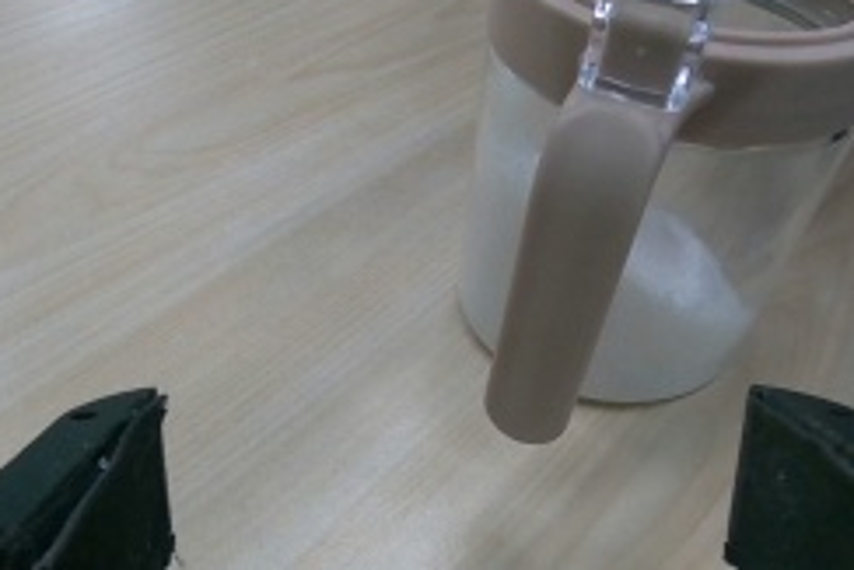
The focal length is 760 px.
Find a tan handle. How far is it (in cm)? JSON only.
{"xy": [610, 138], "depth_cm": 11.3}
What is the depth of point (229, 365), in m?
0.195
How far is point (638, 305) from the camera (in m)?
0.166
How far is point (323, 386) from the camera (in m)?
0.192
